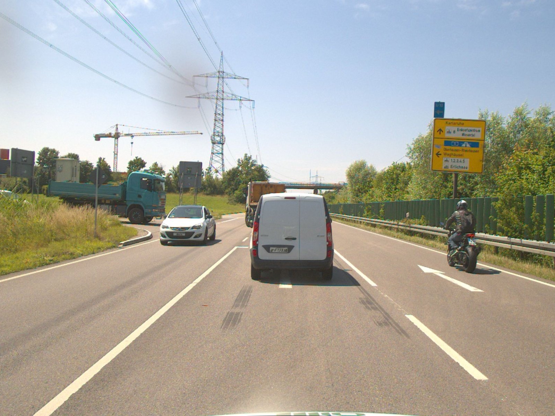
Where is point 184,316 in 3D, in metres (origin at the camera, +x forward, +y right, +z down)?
(7.82, -1.28, 1.43)

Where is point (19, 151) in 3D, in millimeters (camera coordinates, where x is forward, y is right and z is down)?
(33795, -15386, -3223)

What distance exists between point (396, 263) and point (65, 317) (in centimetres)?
983

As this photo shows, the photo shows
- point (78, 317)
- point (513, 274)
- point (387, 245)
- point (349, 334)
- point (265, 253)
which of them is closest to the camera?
point (349, 334)

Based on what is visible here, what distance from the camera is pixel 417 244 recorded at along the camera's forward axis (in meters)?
23.4

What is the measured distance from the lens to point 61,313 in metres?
7.99

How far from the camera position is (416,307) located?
339 inches

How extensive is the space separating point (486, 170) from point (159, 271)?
21.5 metres

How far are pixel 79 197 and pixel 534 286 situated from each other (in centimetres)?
3310

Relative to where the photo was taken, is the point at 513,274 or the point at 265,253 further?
the point at 513,274

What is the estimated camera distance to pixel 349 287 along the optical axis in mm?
10849

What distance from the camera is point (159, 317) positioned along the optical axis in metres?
7.71

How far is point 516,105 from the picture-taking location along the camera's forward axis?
1046 inches

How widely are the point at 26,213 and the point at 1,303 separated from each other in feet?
45.9

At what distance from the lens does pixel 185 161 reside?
2258 inches

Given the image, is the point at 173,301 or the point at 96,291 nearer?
the point at 173,301

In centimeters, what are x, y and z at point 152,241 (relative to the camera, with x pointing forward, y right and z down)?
(2359, -522, 135)

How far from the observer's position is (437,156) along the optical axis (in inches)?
1075

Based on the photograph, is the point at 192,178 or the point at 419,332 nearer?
the point at 419,332

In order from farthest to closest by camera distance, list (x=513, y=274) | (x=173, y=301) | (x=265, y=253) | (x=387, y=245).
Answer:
1. (x=387, y=245)
2. (x=513, y=274)
3. (x=265, y=253)
4. (x=173, y=301)

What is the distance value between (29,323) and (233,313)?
266 cm

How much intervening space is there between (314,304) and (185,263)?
6751 millimetres

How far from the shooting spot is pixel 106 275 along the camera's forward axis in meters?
12.1
